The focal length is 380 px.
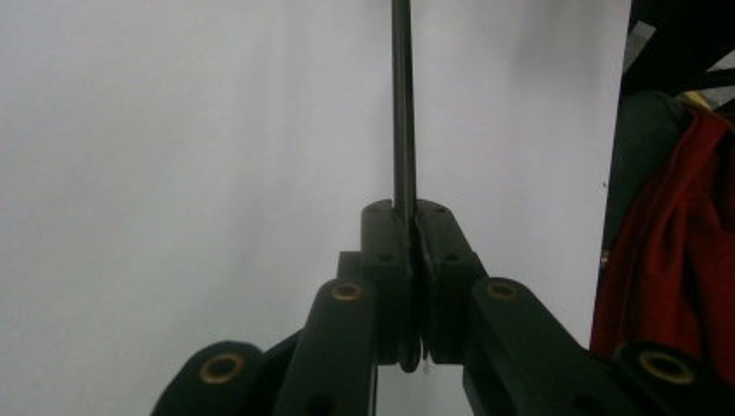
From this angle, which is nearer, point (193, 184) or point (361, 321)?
point (361, 321)

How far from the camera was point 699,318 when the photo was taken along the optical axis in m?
0.21

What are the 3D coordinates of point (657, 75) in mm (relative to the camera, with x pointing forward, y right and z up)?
(406, 315, 145)

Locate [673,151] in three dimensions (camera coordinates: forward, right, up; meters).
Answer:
(0.268, 0.219, 0.041)

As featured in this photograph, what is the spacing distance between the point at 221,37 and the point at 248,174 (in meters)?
0.08

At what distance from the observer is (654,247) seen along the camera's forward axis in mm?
224

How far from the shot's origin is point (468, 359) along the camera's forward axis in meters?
0.08

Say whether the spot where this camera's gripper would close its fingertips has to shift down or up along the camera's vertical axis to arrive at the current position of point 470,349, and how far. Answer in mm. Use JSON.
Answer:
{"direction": "down", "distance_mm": 21}

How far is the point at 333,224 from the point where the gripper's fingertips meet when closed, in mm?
50

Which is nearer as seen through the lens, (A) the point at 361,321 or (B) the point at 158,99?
(A) the point at 361,321

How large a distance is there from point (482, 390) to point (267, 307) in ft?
0.30

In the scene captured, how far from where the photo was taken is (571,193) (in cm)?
18.9

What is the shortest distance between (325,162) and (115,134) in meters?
0.09

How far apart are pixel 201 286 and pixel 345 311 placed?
92 millimetres

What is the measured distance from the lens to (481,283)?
7.4 centimetres

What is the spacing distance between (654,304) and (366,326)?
0.722 ft

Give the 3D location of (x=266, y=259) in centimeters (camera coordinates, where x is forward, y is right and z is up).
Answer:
(14.7, -4.0, -2.0)

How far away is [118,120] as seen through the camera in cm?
15.5

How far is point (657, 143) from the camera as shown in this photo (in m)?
0.30

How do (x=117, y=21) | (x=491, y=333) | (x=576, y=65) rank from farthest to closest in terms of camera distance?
(x=576, y=65) → (x=117, y=21) → (x=491, y=333)

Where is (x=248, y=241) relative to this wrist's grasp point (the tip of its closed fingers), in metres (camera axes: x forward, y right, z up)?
(0.034, -0.056, -0.006)

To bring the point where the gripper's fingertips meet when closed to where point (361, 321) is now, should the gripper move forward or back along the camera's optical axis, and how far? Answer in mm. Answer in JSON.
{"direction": "back", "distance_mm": 50}

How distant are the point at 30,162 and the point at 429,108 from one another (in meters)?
0.17

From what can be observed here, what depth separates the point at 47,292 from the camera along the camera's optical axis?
0.415 ft

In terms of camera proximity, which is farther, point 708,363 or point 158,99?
point 708,363

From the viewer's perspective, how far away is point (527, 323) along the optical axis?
0.204ft

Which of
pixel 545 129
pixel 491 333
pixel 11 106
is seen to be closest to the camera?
pixel 491 333
